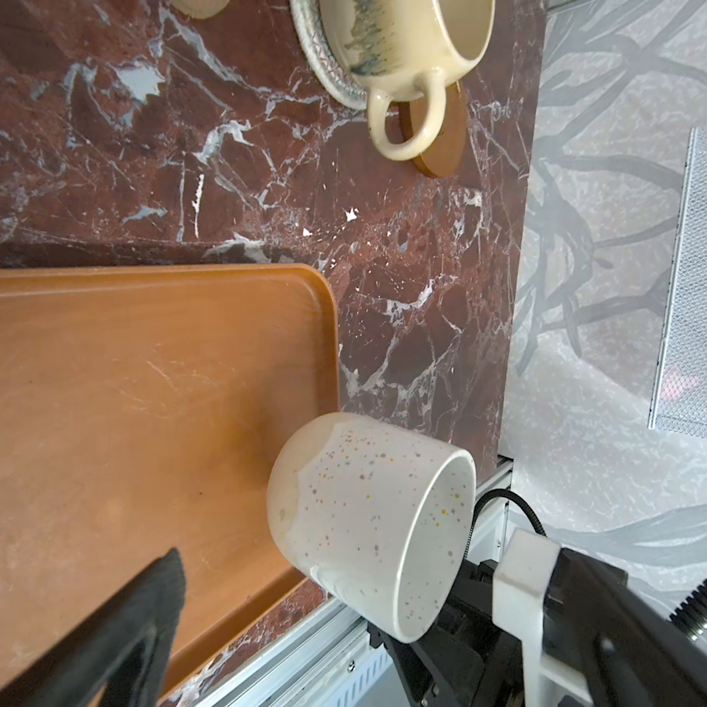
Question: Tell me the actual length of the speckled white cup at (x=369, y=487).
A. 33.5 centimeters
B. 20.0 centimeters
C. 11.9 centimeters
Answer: C

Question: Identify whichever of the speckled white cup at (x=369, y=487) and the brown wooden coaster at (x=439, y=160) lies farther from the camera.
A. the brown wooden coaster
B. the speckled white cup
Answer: A

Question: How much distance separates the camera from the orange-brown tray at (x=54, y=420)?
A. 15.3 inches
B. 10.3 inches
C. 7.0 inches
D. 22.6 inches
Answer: C

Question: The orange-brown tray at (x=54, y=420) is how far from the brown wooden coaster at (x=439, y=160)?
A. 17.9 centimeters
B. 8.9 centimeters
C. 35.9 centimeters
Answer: C

